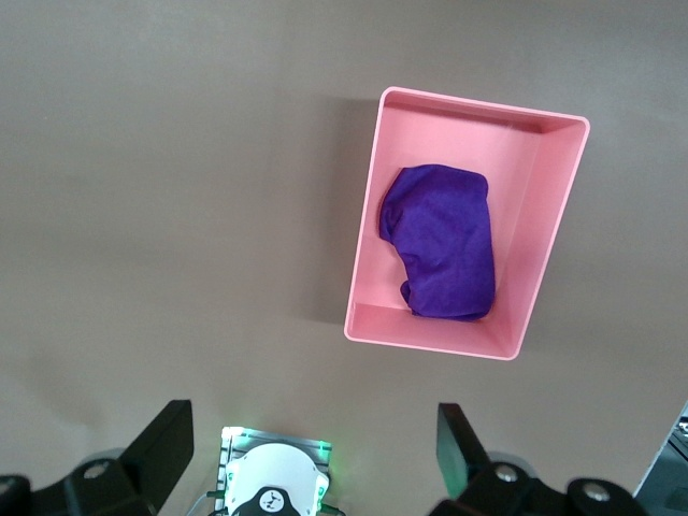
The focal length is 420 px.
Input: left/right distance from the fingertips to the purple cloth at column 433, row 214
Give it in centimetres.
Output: Close to 13.4 cm right.
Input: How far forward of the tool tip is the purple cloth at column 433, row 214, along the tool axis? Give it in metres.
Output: It's 0.418 m.
